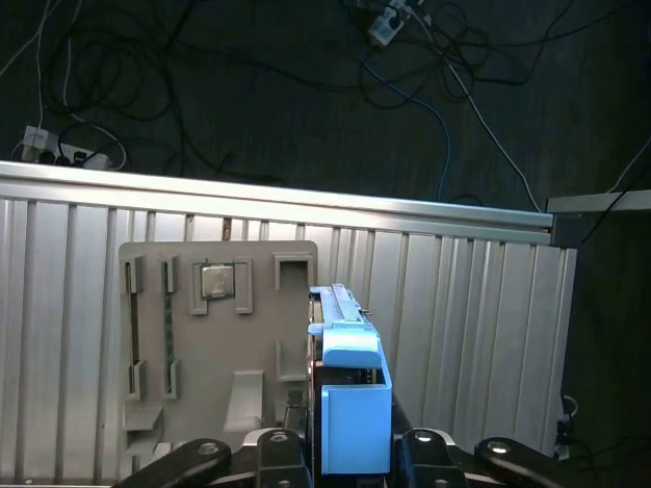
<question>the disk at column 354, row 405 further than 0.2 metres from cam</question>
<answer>nope</answer>
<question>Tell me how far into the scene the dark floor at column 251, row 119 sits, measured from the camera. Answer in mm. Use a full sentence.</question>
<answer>The camera sees the dark floor at column 251, row 119 at a depth of 1220 millimetres.</answer>
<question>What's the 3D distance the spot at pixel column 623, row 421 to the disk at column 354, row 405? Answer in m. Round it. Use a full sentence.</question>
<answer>Measured in 3D, the distance from the spot at pixel column 623, row 421 to the disk at column 354, row 405 is 1.79 metres.</answer>
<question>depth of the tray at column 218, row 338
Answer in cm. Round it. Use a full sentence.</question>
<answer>The tray at column 218, row 338 is at a depth of 44 centimetres.</answer>
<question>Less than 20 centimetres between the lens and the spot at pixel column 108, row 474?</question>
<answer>nope</answer>
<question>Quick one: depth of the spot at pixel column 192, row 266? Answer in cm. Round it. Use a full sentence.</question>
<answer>The spot at pixel column 192, row 266 appears at a camera distance of 42 centimetres.</answer>
